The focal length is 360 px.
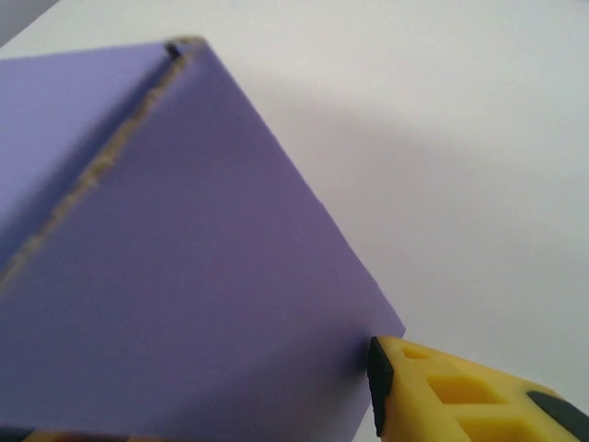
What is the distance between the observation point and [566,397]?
0.226 metres

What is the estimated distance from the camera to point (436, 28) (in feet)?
1.253

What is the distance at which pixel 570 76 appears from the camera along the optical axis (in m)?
0.329

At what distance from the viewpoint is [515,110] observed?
1.059 feet

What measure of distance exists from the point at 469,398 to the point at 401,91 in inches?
13.09

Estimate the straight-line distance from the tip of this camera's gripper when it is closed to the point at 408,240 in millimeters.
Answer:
213

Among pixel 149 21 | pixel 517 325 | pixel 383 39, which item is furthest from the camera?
pixel 149 21

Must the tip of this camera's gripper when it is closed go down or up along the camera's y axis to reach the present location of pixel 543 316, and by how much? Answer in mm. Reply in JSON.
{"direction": "down", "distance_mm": 31}

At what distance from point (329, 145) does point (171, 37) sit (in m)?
0.271

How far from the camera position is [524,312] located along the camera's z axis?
0.251m

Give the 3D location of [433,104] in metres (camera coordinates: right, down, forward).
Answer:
(0.130, -0.110, 0.339)

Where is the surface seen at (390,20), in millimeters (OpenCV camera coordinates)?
(105, -223, 398)

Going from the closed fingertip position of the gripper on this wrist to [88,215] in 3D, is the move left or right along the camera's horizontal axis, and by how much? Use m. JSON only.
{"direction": "left", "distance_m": 0.028}

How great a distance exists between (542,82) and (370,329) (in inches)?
13.61

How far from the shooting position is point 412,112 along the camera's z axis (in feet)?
1.112

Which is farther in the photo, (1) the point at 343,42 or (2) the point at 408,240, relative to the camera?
(1) the point at 343,42

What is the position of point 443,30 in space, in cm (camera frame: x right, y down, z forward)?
(15.6, -20.1, 37.8)

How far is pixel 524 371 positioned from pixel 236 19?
1.520 ft

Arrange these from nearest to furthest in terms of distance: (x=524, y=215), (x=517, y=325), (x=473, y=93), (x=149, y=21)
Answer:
(x=517, y=325) < (x=524, y=215) < (x=473, y=93) < (x=149, y=21)

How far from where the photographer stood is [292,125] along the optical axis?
1.166ft

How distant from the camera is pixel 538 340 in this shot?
24.2cm

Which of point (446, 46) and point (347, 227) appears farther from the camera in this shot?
point (446, 46)

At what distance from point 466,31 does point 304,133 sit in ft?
0.675

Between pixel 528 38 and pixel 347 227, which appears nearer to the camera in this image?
pixel 347 227

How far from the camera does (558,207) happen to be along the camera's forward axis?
278mm

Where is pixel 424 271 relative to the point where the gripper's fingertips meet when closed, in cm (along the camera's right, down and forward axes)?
(9.7, 0.3, 18.1)

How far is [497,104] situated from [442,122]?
5.4 centimetres
